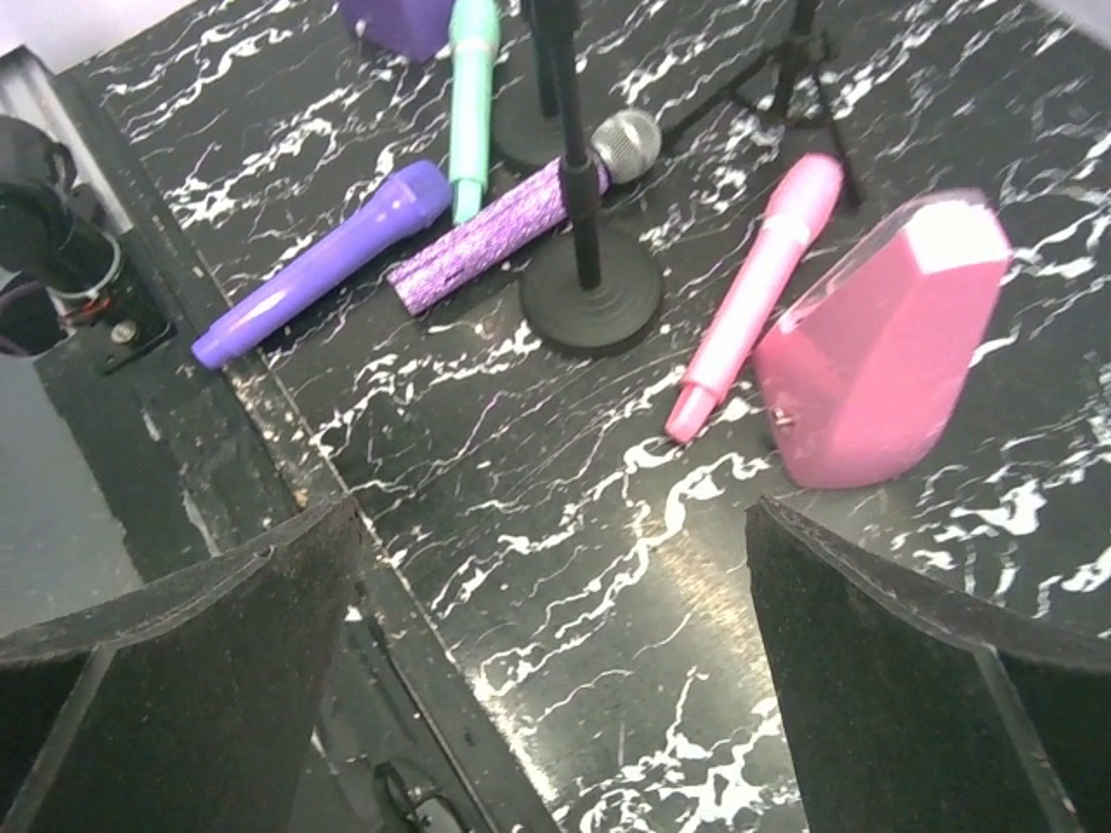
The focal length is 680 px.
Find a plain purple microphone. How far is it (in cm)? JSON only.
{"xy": [407, 203], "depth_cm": 51.9}
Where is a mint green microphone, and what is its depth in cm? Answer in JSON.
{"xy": [476, 30], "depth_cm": 57.8}
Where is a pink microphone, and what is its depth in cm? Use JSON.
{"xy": [801, 207], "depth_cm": 48.2}
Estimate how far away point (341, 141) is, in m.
0.603
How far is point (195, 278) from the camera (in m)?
0.573
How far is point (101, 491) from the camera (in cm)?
50.8
